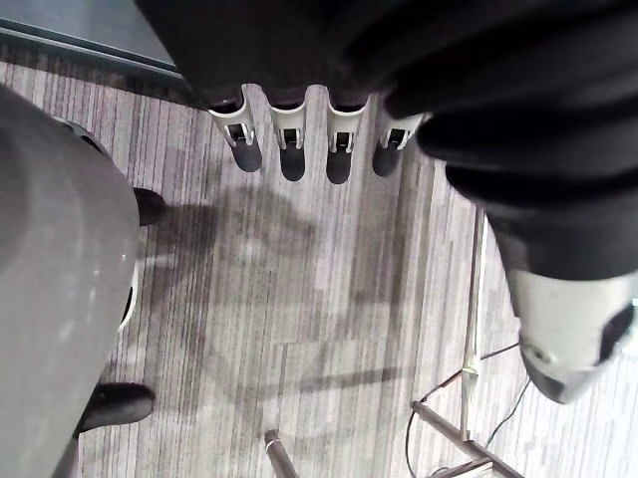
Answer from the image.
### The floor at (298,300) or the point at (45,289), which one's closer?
The point at (45,289)

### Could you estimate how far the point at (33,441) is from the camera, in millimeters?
About 134 millimeters

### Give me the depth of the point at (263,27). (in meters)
About 0.06 meters

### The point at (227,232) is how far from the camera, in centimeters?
About 61 centimeters

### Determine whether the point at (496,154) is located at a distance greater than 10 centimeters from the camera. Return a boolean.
False

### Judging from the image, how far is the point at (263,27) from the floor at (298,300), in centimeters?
About 64 centimeters

